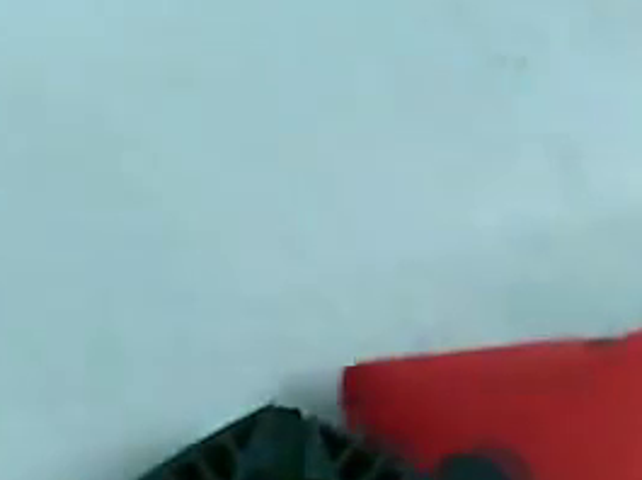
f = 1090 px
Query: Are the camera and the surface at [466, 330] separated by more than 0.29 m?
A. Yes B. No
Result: B
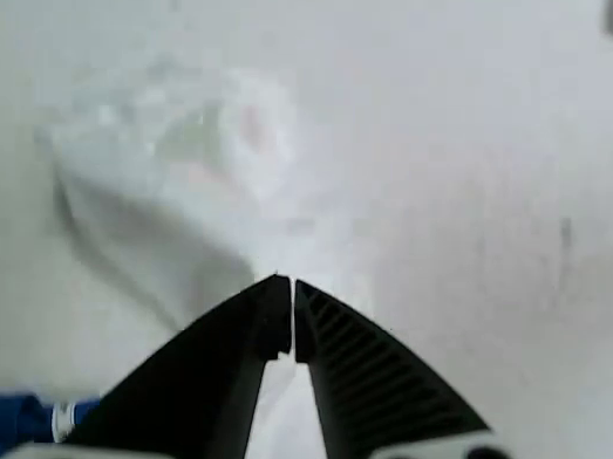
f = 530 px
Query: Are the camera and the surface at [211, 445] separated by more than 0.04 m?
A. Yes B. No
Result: A
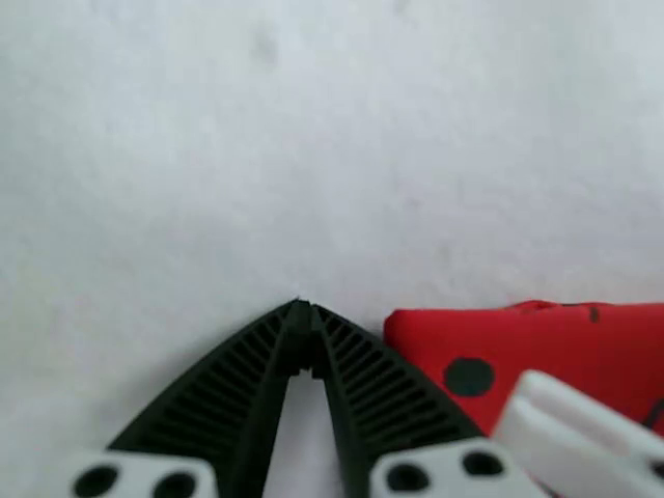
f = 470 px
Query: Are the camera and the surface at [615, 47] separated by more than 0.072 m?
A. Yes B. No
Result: A
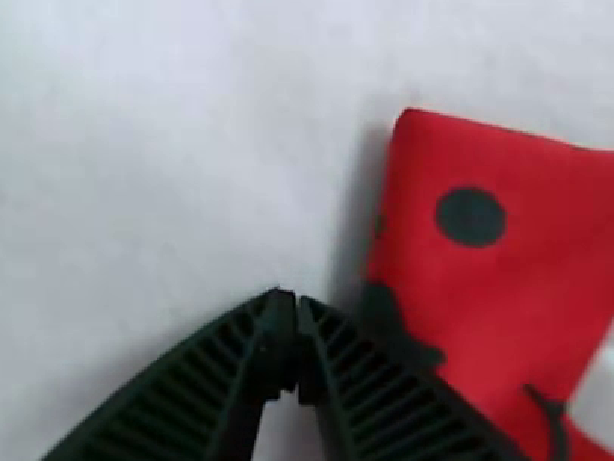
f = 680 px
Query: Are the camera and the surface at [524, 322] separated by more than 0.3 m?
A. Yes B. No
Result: B
